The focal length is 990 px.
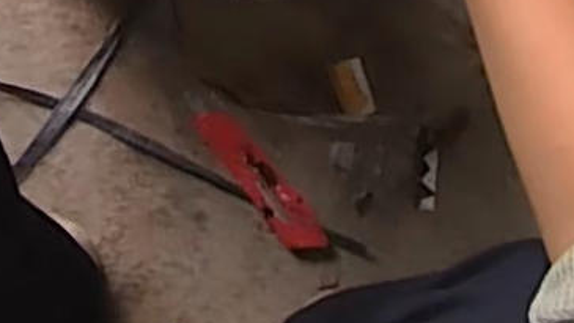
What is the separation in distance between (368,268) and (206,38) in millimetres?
215

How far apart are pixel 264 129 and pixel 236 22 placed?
8.4 centimetres

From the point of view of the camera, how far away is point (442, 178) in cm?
77.9

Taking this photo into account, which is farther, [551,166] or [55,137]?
[55,137]

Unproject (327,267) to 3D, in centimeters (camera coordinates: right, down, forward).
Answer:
(3.1, 8.1, 76.6)

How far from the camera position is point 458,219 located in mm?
773

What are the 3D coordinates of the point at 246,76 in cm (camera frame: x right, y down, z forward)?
(-3.1, -6.4, 75.5)

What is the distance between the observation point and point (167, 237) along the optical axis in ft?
2.433

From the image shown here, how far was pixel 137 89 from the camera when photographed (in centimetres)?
73.1

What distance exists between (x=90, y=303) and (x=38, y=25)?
20.3 cm

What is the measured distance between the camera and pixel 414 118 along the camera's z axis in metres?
0.776

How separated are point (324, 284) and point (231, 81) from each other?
17.1 cm

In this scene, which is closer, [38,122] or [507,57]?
[507,57]

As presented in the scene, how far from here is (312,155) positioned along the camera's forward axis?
2.477ft

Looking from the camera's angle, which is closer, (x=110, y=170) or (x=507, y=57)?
(x=507, y=57)

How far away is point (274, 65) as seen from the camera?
0.759m

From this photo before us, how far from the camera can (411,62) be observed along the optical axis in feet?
2.523

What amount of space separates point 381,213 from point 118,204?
20.3 cm

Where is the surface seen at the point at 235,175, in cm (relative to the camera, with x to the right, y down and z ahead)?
(-3.9, 1.1, 74.4)

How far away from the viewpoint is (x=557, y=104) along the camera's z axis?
1.325 ft

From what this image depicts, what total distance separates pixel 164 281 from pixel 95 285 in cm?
8.0
